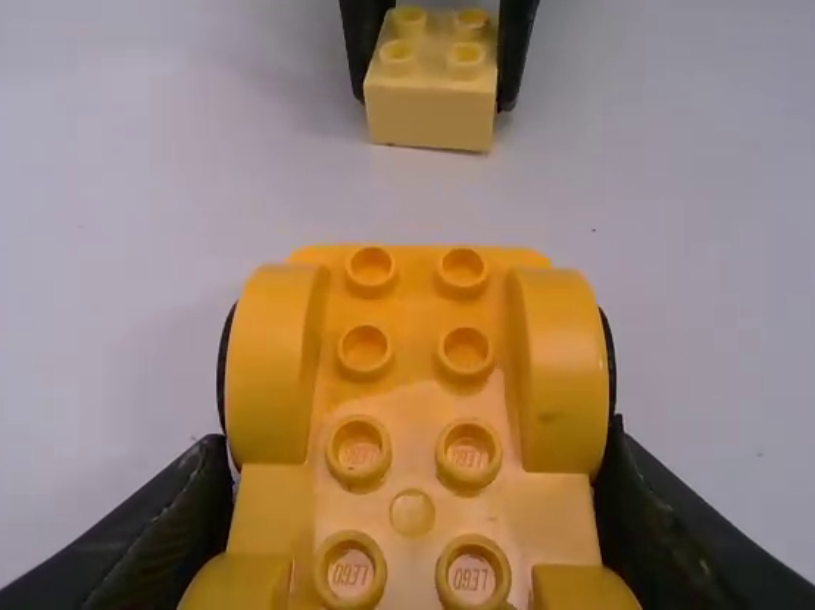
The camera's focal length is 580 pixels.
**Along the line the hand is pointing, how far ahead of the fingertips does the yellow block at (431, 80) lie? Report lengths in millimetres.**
About 74 millimeters.

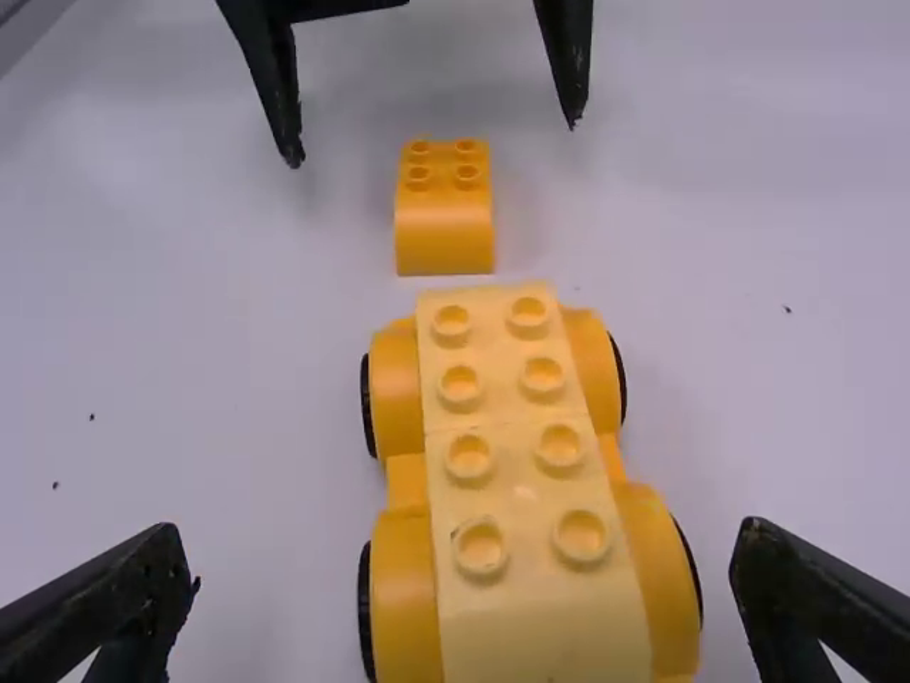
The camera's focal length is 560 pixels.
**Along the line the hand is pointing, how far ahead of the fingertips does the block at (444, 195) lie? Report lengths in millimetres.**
About 114 millimeters.

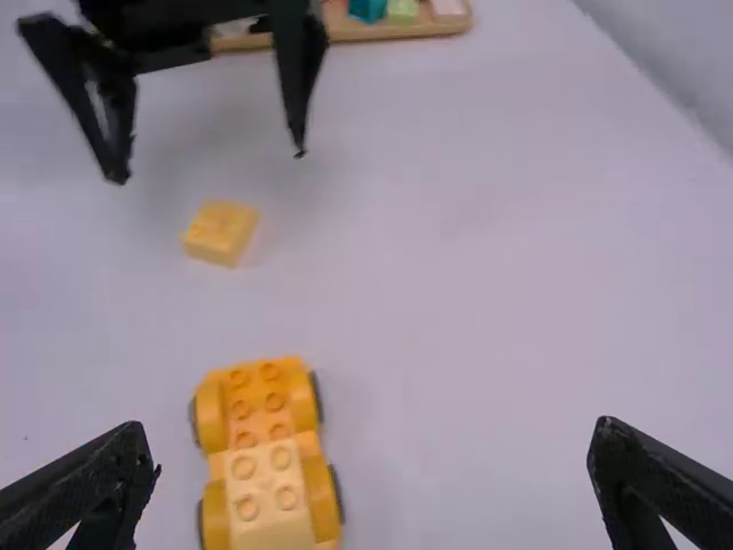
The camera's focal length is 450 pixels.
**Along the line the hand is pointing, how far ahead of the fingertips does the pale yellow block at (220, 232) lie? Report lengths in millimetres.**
About 192 millimeters.

